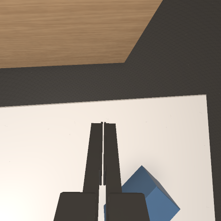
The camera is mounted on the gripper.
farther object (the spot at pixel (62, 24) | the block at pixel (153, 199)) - the spot at pixel (62, 24)
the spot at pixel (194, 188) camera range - 272 mm
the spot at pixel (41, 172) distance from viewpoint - 239 mm
